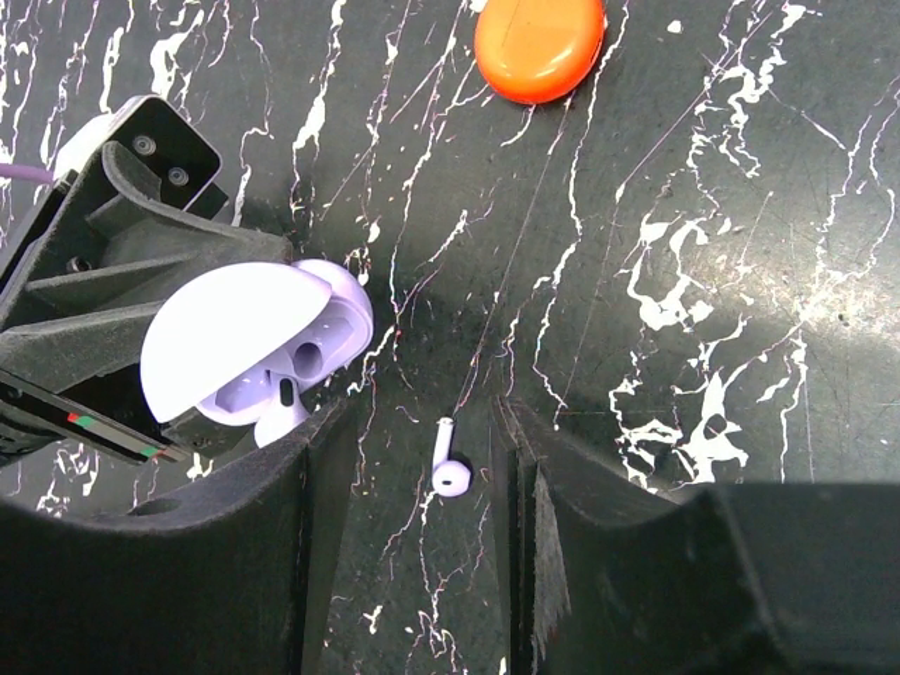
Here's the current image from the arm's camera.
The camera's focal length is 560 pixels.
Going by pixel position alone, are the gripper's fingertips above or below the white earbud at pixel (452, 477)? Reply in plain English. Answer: In the image, the gripper's fingertips are above the white earbud at pixel (452, 477).
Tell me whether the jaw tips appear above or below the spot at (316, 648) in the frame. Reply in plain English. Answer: In the frame, the jaw tips are above the spot at (316, 648).
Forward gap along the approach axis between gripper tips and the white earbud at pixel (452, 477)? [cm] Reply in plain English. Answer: Along where the gripper points, the separation between its tips and the white earbud at pixel (452, 477) is 2.2 centimeters.
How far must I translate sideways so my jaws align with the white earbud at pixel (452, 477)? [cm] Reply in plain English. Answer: The side-to-side move that centers the gripper on the white earbud at pixel (452, 477) is 0.9 centimeters to the right.
